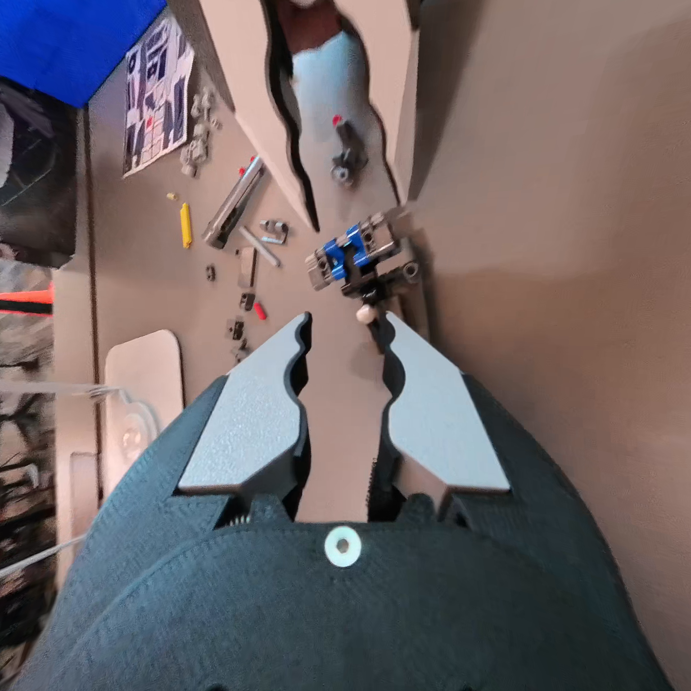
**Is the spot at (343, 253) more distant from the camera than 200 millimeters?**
nope

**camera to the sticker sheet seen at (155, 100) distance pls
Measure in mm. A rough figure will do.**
319

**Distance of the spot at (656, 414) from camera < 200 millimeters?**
yep

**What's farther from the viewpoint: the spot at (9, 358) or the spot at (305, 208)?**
spot at (9, 358)

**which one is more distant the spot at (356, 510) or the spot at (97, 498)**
spot at (97, 498)

